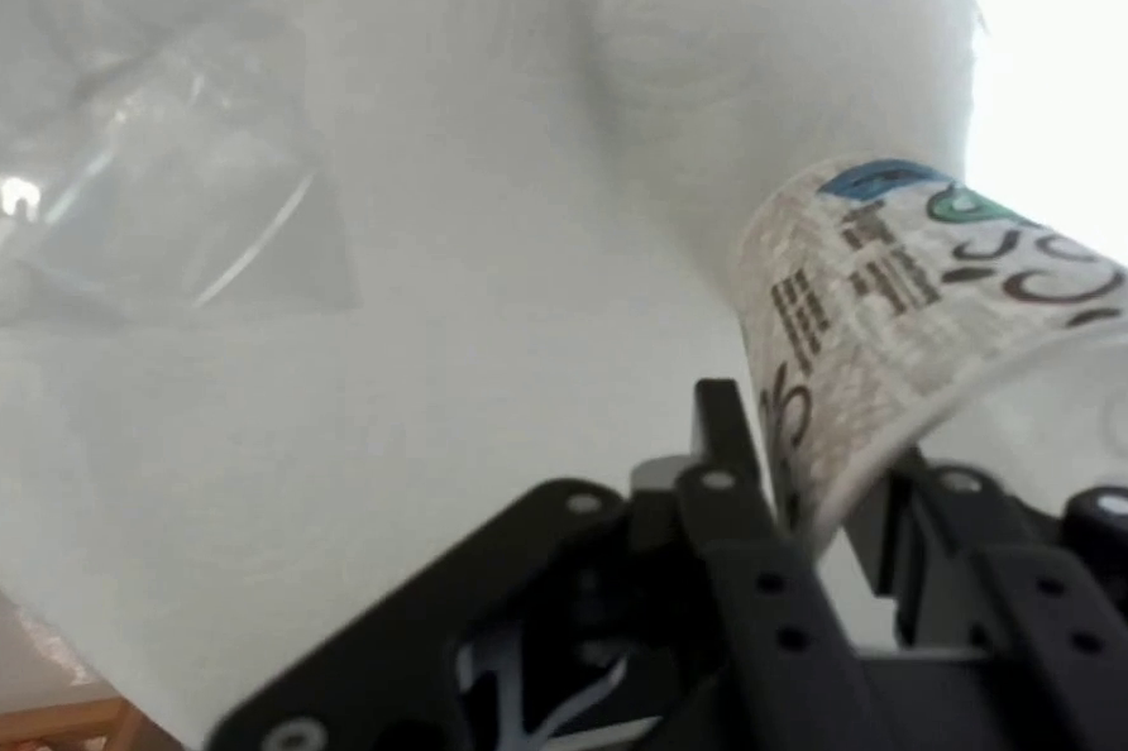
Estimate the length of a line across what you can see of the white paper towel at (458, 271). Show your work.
Actual size ~ 12.9 cm
Opposite edges: (310, 73), (618, 485)
Size in pixels = sqrt((618 - 310)**2 + (485 - 73)**2) = 514 px
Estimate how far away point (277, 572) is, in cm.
25.6
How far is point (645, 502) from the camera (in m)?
0.13
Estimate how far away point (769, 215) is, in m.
0.21
